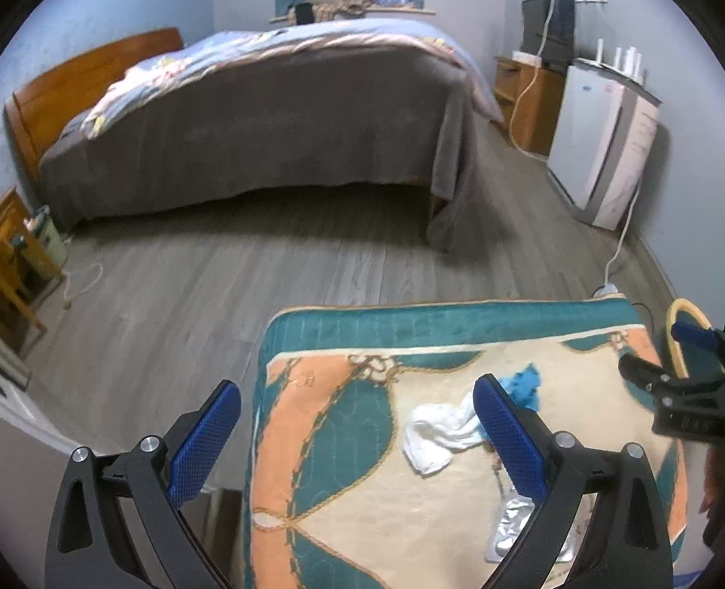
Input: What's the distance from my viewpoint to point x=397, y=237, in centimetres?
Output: 75.2 cm
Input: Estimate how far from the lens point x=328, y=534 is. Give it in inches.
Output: 6.9 in
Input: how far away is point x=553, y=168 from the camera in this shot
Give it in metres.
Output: 0.974 m
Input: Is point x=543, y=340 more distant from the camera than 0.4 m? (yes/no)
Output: no
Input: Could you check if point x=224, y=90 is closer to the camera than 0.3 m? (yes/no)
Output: no
